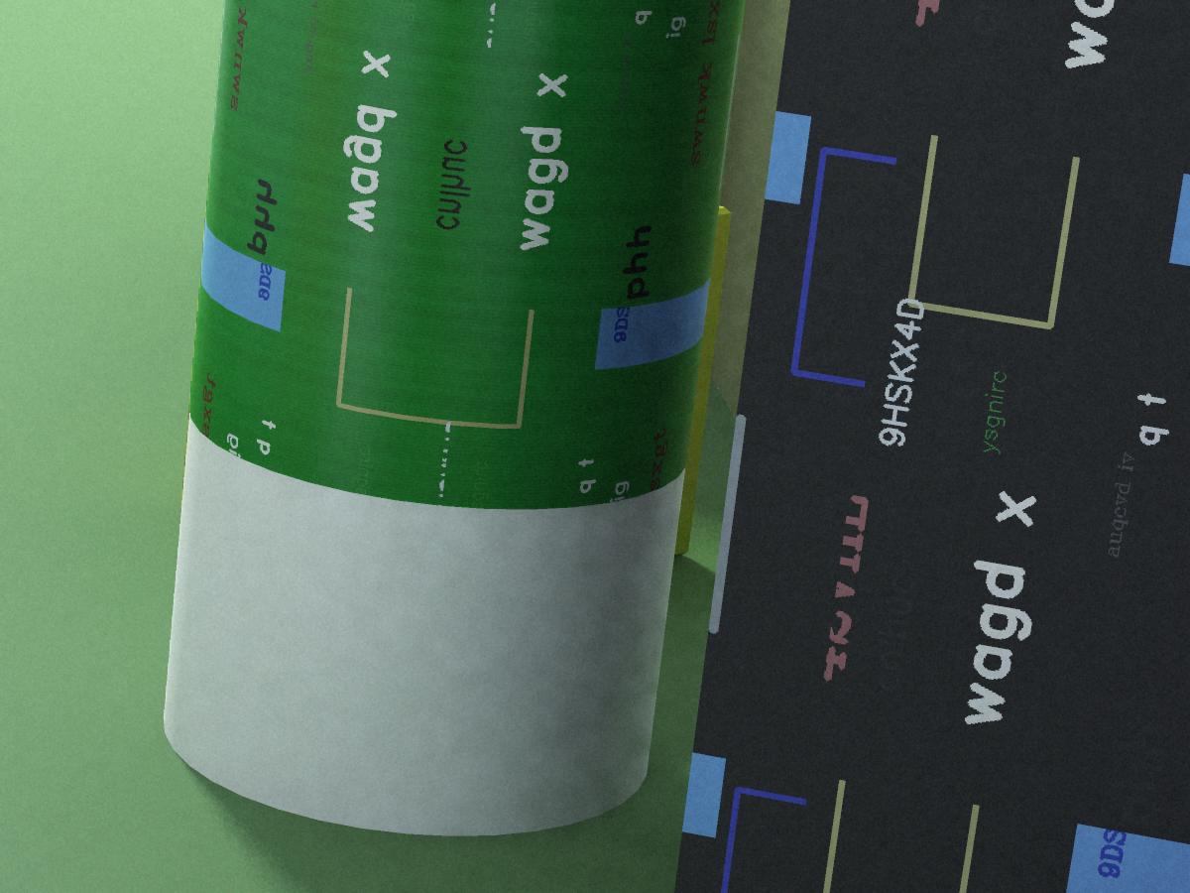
the spot at pixel 892,206 to the spot at pixel 731,206 straight line (metres):
0.270
the spot at pixel 293,189 → the spot at pixel 959,129 length (metres):
0.089
foreground pick, the spot at pixel 288,487 vs the spot at pixel 959,129:
spot at pixel 959,129
depth to the spot at pixel 293,189 (metres):
0.402
